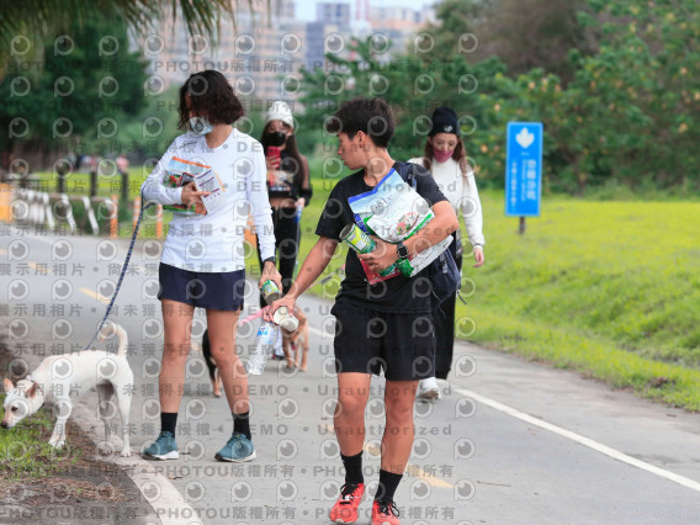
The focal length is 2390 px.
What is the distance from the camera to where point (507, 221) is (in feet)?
159

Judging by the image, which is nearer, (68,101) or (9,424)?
(9,424)

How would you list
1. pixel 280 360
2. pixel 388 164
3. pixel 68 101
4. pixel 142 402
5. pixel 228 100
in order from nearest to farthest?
pixel 388 164 → pixel 228 100 → pixel 142 402 → pixel 280 360 → pixel 68 101

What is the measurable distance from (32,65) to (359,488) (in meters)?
11.9

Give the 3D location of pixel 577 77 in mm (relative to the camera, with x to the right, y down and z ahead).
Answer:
(6555, -5347, 68876)

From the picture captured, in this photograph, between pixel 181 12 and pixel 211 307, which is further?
pixel 181 12

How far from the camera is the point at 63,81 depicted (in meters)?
59.2

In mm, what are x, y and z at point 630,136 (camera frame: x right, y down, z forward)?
(7747, -3490, 66016)

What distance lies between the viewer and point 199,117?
13.0 metres

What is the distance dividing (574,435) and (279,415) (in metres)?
2.03

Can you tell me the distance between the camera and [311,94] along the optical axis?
214 feet

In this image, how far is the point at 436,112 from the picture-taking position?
55.1 ft

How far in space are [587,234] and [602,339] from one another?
13159 mm

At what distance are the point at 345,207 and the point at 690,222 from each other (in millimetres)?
31097

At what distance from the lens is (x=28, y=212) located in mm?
64891

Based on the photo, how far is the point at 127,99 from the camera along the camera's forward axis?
224 feet

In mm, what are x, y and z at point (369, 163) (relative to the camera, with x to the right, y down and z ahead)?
(86, -449, 10815)

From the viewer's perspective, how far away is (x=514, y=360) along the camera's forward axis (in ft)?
77.9

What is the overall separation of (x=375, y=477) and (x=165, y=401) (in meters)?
1.24

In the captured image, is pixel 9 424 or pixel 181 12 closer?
pixel 9 424

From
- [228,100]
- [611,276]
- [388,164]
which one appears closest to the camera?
[388,164]

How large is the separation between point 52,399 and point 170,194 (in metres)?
1.42

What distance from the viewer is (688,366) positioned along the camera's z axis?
2406 cm
